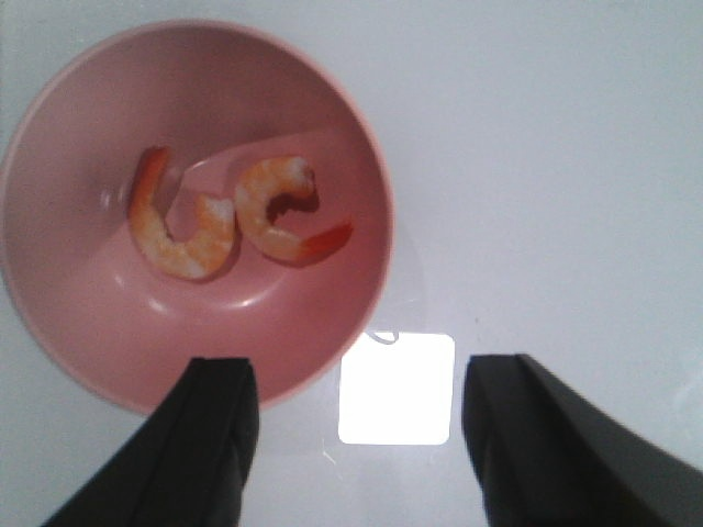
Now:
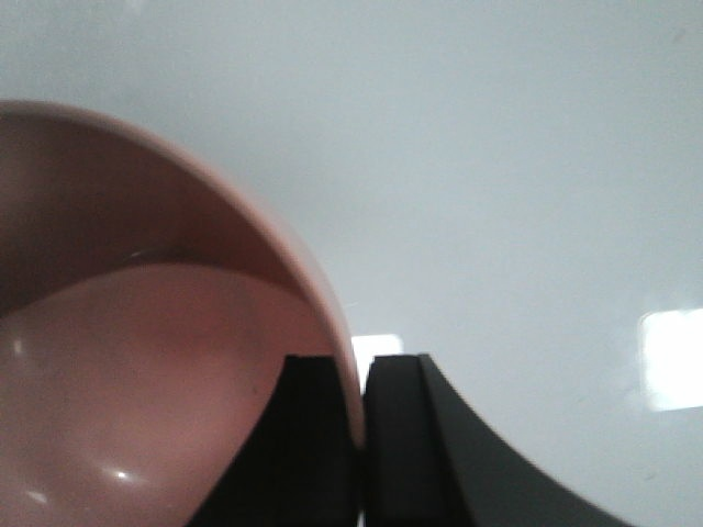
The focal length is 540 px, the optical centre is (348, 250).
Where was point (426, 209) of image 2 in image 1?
[530, 139]
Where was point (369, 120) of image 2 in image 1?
[477, 41]
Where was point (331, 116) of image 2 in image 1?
[437, 35]
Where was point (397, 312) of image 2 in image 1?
[488, 245]
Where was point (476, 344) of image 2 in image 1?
[571, 288]
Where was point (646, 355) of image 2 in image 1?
out of view
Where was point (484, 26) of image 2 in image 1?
out of view
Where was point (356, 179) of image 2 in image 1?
[457, 102]
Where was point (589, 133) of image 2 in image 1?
out of view
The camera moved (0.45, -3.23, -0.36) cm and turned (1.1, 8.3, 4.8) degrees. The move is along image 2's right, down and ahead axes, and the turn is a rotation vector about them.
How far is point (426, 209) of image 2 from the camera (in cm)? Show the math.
Same point in image 1: (530, 139)
Lens distortion: small
Without the rotation = (530, 139) rotated by (-1.1, -8.3, -4.8) degrees = (437, 142)
Disparity in y = 142 - 209 = -67 px
Pixels from centre = 142 - 250 = -108 px
Depth = (focal length · move down - pixels from centre · move ahead) / disparity = (540 · (-3.23) - (-108) · (-0.36)) / (-67) = (-1744.2 - 38.88) / (-67) = -1783.08 / (-67) = 26.6 cm
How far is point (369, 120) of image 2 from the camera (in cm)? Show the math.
Same point in image 1: (477, 41)
Lens distortion: small
Without the rotation = (477, 41) rotated by (-1.1, -8.3, -4.8) degrees = (379, 51)
Disparity in y = 51 - 120 = -69 px
Pixels from centre = 51 - 250 = -199 px
Depth = (focal length · move down - pixels from centre · move ahead) / disparity = (540 · (-3.23) - (-199) · (-0.36)) / (-69) = (-1744.2 - 71.64) / (-69) = -1815.84 / (-69) = 26.3 cm
